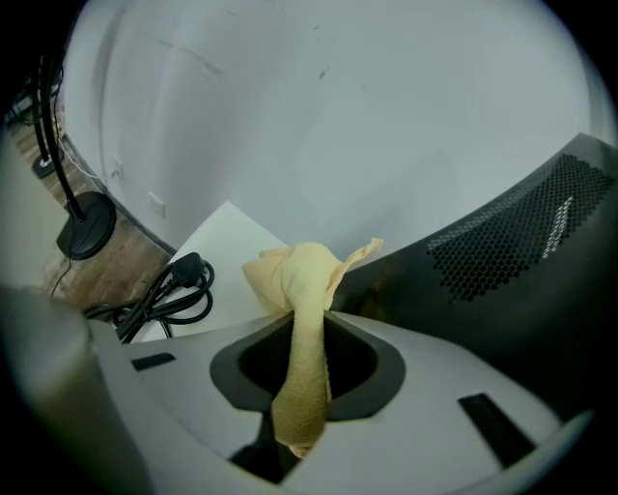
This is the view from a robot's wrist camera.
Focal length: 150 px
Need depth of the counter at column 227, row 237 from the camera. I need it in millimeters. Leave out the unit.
210
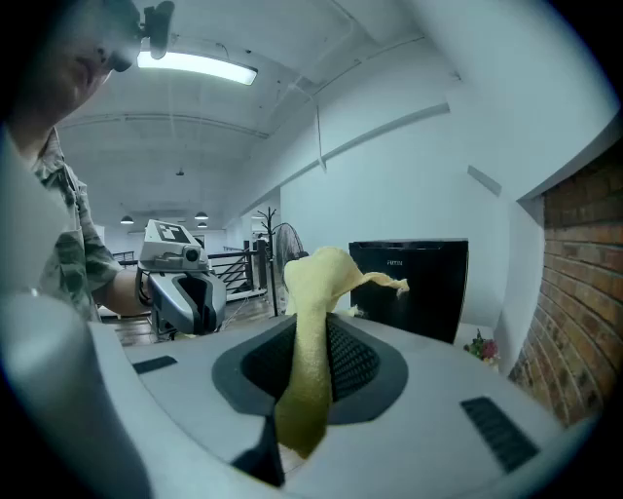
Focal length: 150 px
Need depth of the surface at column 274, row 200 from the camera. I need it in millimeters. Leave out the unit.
3002
